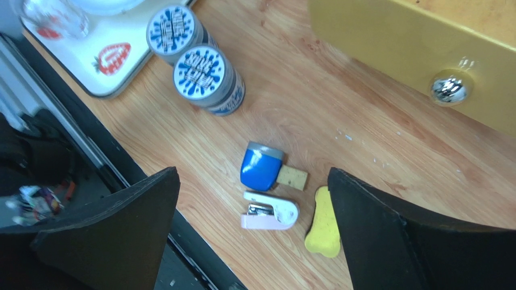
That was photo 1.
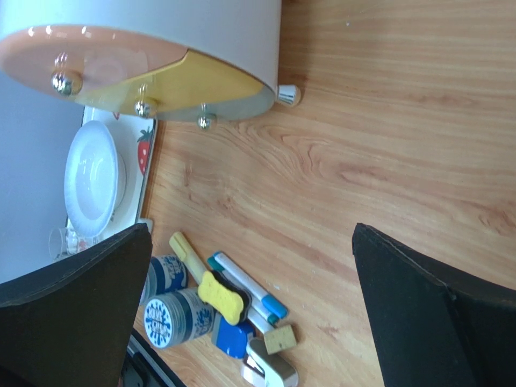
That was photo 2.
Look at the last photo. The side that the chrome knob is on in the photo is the left.
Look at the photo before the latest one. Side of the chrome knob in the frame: right.
